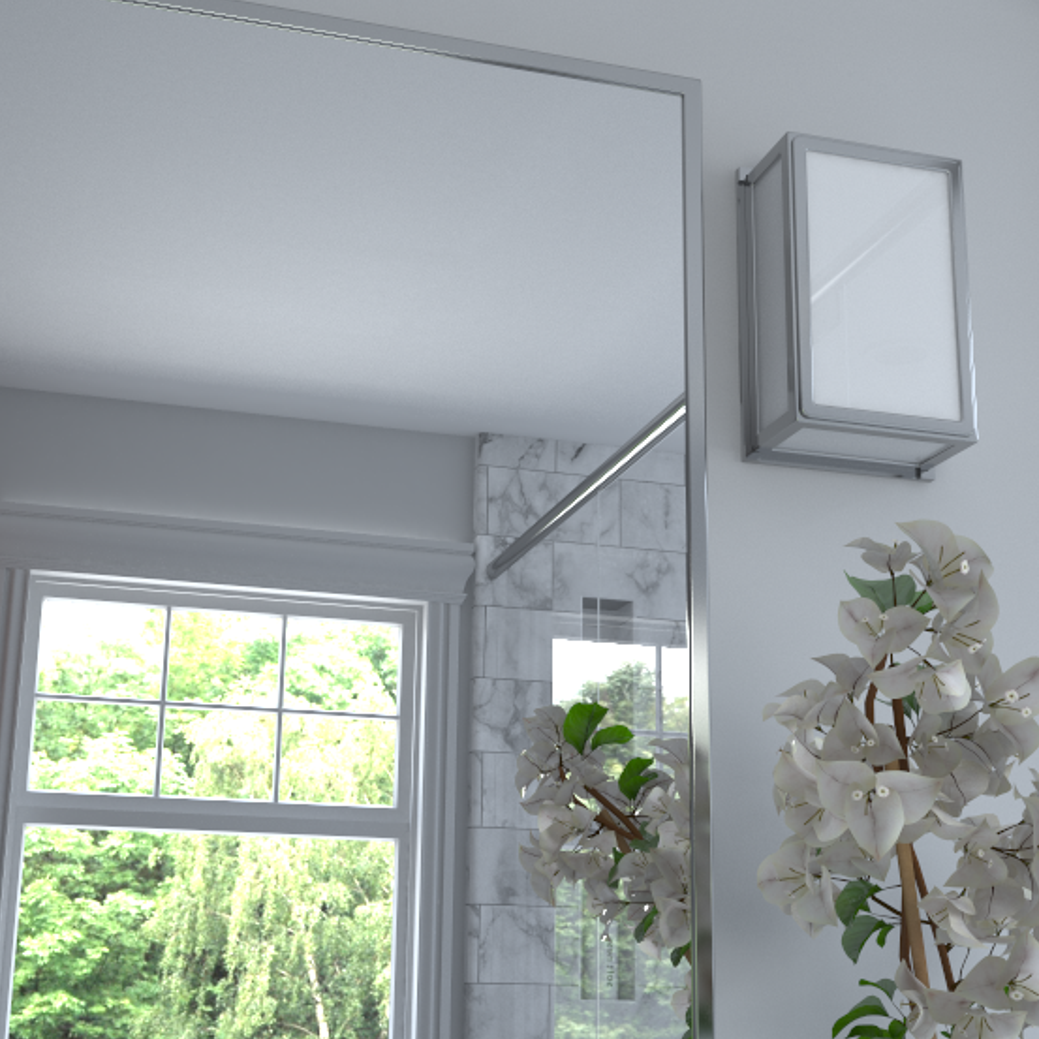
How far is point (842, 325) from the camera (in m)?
1.350
